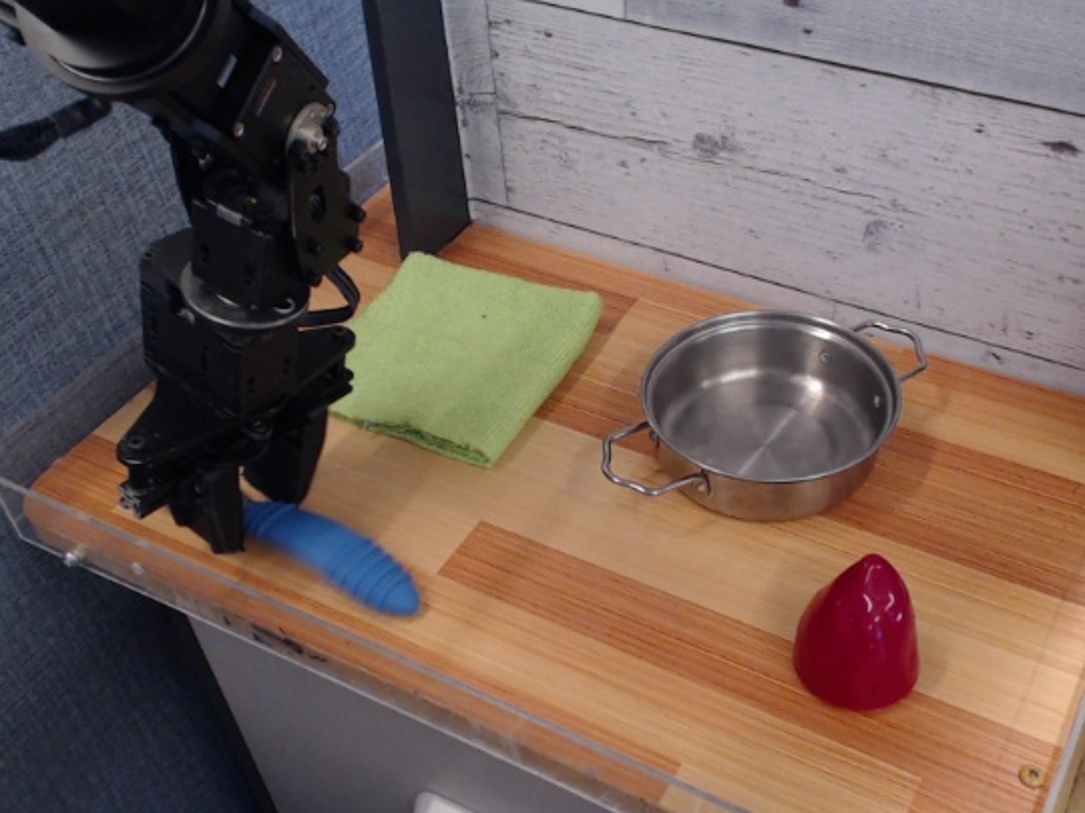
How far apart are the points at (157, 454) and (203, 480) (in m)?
0.023
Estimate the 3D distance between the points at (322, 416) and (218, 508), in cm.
5.2
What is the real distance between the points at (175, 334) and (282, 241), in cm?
6.1
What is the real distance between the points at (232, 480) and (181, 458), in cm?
1.9
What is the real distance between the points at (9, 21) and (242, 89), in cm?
5.5
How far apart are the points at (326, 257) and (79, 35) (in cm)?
12.8
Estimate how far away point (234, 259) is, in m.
0.378
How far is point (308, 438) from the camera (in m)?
0.456
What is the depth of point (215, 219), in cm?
37.1
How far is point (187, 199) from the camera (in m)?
0.379
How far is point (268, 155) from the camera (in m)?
0.338
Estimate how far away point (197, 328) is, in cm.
40.1
